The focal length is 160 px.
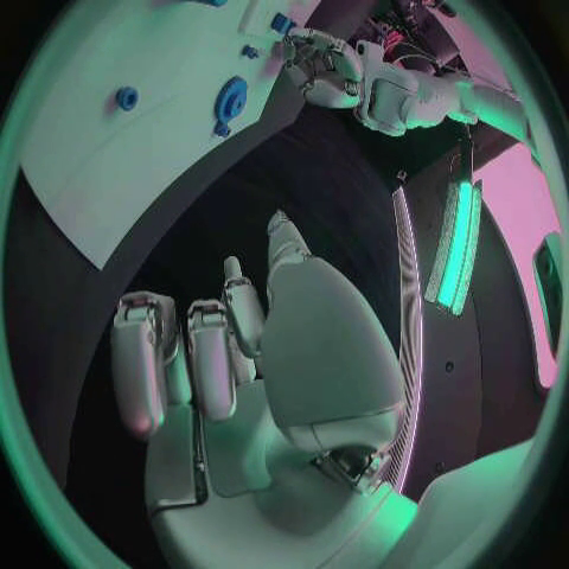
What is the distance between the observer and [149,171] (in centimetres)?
13.3

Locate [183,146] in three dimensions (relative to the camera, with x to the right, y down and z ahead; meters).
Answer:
(-0.133, -0.148, 0.162)

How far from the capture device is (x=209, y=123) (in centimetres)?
17.6

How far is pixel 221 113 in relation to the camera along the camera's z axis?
170 mm

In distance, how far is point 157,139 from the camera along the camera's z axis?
113 mm

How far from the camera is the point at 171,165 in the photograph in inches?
6.49

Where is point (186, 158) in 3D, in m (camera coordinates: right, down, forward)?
(-0.141, -0.149, 0.186)

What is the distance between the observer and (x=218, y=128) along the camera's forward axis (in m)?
0.20

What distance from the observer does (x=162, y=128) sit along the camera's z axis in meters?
0.11

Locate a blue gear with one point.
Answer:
[228,100]

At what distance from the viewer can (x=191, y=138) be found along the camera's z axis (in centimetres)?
16.6
